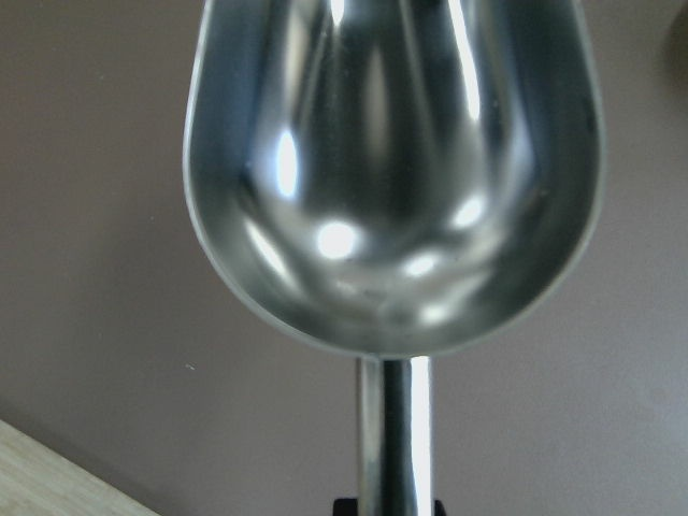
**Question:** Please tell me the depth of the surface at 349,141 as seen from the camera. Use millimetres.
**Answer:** 126

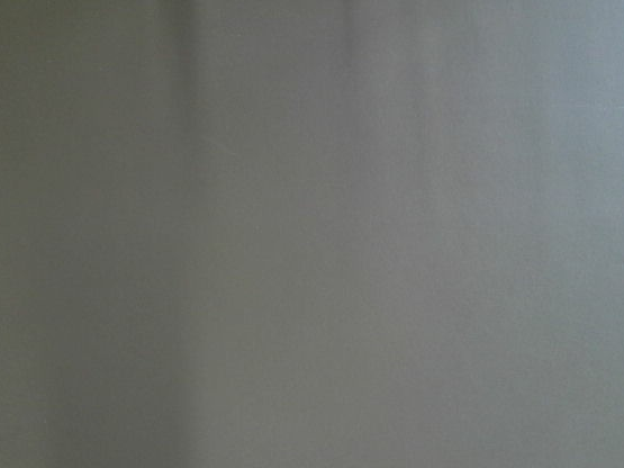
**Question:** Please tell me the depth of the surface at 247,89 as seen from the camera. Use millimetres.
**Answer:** 346

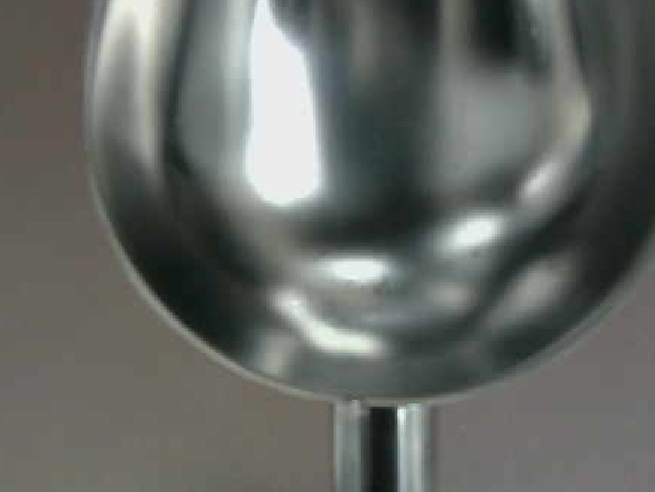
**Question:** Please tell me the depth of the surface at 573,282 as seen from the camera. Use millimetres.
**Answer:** 123

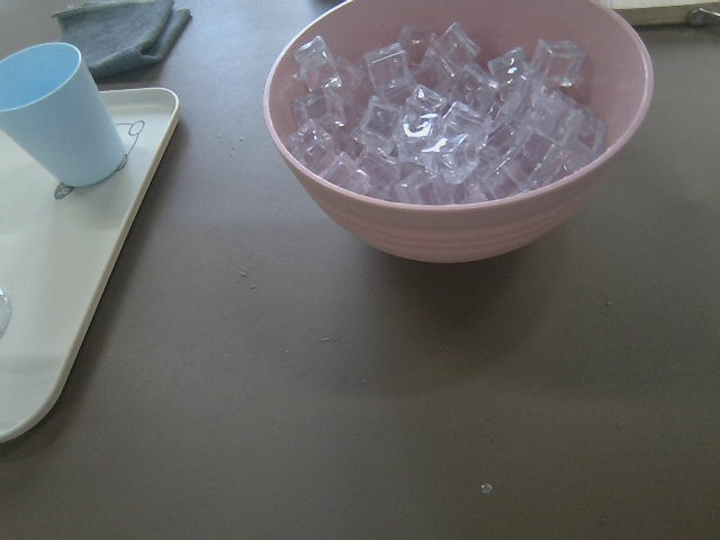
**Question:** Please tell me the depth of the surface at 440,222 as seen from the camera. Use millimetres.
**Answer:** 230

